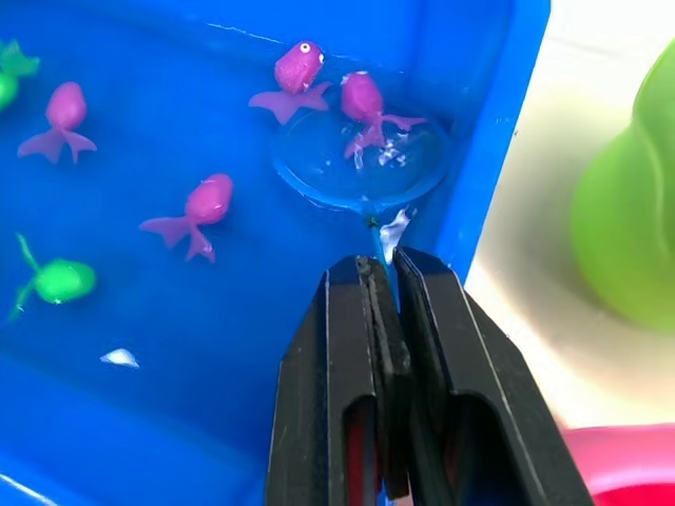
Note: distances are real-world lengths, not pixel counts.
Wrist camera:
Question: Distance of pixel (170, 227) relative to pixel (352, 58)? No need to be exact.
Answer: 0.11 metres

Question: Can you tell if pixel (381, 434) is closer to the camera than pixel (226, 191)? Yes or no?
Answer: Yes

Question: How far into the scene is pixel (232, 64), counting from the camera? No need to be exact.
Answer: 0.20 metres

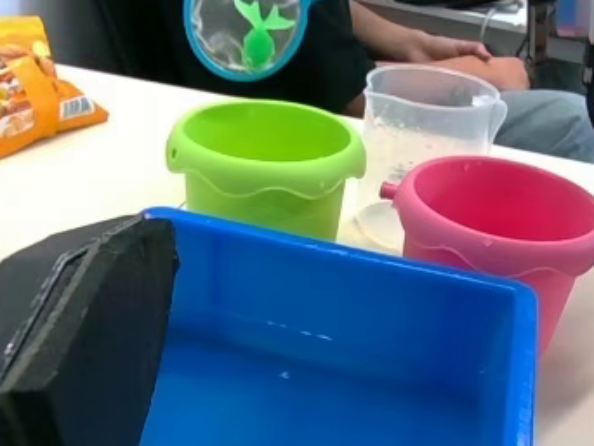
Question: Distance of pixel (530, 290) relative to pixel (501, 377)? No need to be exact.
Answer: 0.05 metres

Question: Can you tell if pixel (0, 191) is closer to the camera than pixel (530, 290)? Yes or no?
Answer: No

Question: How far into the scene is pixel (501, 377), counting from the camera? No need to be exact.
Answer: 0.26 metres

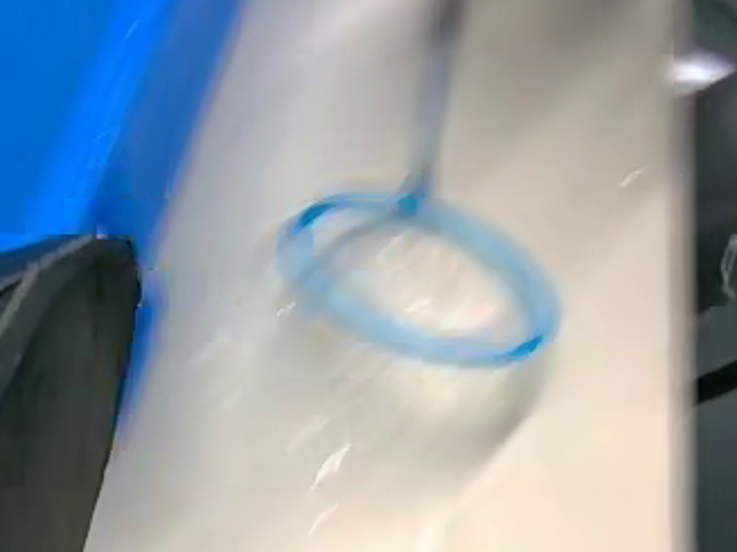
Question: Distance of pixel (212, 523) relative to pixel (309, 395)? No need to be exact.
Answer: 0.04 metres

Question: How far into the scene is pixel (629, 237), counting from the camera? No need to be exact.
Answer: 0.25 metres

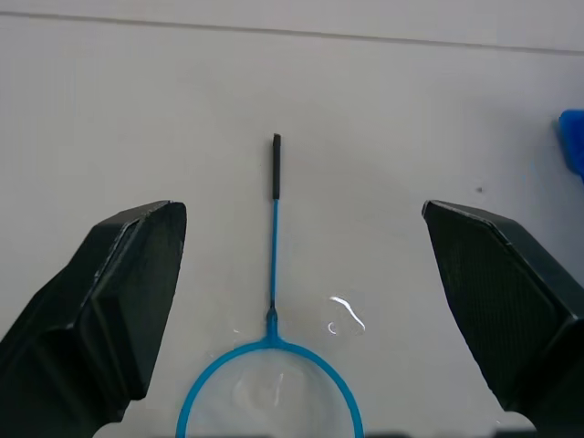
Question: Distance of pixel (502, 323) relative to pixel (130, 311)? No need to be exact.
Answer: 0.07 metres

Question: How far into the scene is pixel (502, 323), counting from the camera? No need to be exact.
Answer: 0.07 metres

